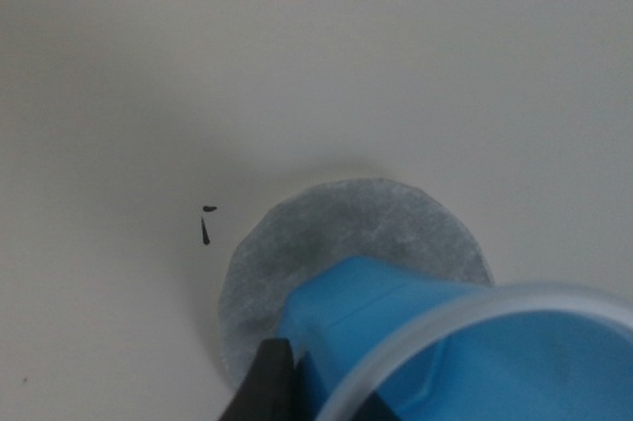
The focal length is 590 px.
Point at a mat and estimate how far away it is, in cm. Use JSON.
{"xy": [352, 247], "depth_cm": 18.7}
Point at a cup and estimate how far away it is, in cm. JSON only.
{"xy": [482, 377], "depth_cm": 15.2}
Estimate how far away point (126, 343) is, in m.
0.189
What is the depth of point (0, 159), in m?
0.189
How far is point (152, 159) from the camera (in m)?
0.193
